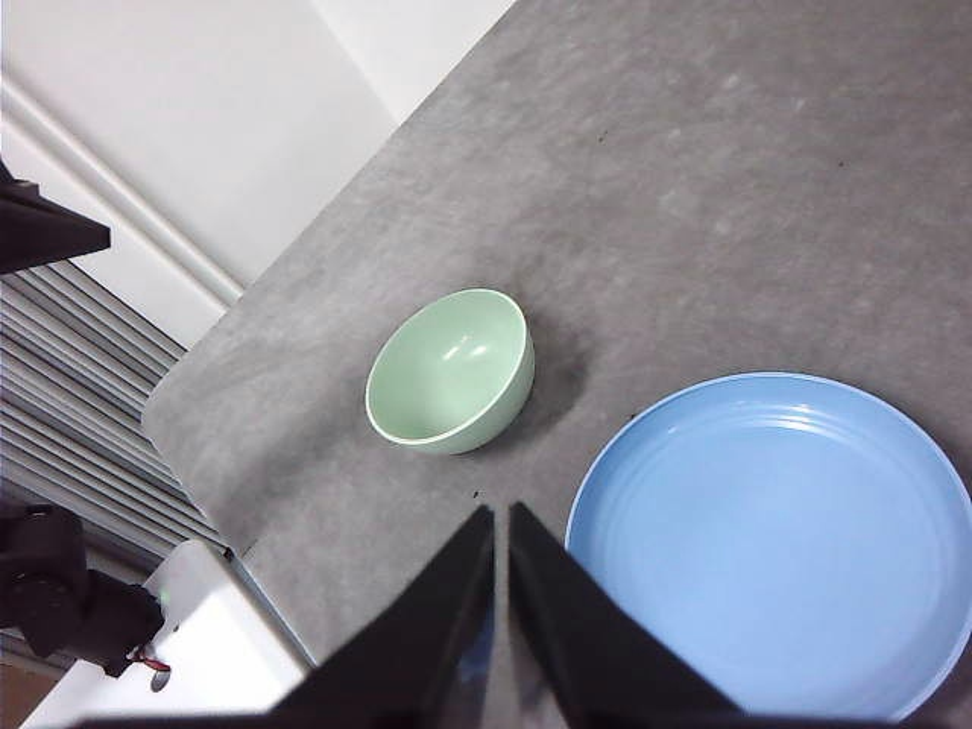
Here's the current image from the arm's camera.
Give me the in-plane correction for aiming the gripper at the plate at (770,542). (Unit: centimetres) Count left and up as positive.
(-14.1, -14.4)
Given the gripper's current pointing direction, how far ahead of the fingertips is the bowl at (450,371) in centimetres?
41.4
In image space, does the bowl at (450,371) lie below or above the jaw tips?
above
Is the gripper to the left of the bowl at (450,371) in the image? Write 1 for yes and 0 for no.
0
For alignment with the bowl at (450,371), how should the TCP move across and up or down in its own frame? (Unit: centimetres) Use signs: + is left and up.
(3.9, -13.7)
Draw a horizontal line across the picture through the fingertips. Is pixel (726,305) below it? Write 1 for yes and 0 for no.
0
